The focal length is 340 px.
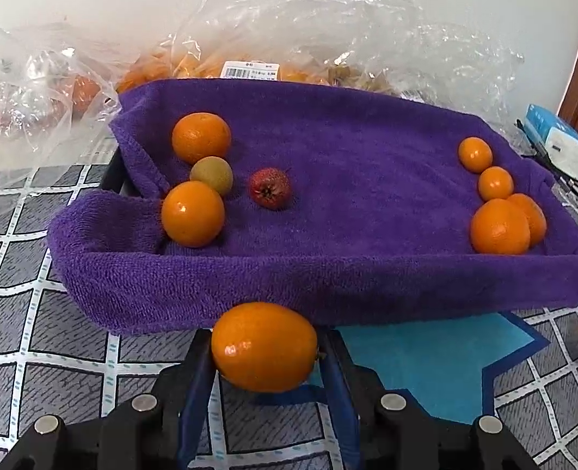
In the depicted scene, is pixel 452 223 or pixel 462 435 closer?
pixel 462 435

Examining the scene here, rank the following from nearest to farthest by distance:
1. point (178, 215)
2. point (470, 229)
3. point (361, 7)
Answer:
point (178, 215) → point (470, 229) → point (361, 7)

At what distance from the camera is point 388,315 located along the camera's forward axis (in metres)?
0.144

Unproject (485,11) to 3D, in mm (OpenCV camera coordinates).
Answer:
(306, -345, 361)

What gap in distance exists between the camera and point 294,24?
32.5 centimetres

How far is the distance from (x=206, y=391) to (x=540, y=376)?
0.580ft

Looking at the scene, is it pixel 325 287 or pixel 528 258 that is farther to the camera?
pixel 528 258

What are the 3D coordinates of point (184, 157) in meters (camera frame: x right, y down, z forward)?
(-0.066, -0.050, 0.201)

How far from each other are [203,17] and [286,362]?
0.348 meters

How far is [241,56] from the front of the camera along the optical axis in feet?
1.029

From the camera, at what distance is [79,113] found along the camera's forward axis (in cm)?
21.2

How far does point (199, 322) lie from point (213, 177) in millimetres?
85

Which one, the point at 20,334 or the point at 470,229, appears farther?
the point at 470,229

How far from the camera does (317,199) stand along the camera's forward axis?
0.665ft

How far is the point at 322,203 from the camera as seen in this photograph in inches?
7.89

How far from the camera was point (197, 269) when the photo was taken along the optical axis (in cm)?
11.2

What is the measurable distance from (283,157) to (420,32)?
11.09 inches

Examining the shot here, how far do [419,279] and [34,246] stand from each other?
19.7 centimetres

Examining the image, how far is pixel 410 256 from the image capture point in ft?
0.435

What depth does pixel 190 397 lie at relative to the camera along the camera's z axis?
0.075 meters

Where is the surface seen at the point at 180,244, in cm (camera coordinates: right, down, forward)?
(-5.1, 0.4, 15.2)

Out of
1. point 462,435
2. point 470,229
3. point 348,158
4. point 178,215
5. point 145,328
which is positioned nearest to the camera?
point 462,435

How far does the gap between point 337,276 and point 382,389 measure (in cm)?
5.1
